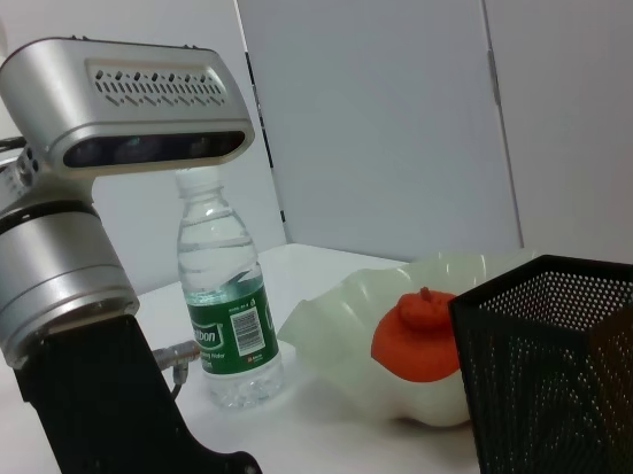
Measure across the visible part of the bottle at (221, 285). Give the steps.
True span: about 5.8 cm
Edge pixels: (185, 295), (262, 276)
Span in pixels = sqrt((262 - 185)^2 + (295 - 276)^2) = 79 px
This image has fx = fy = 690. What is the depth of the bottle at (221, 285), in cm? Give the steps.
Distance = focal length * true span / span in pixels = 690 * 5.8 / 79 = 50.7 cm
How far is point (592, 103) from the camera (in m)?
0.539
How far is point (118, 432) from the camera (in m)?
0.264
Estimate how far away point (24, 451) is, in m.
0.520
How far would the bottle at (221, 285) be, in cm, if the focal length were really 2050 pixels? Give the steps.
Distance = focal length * true span / span in pixels = 2050 * 5.8 / 79 = 150.5 cm
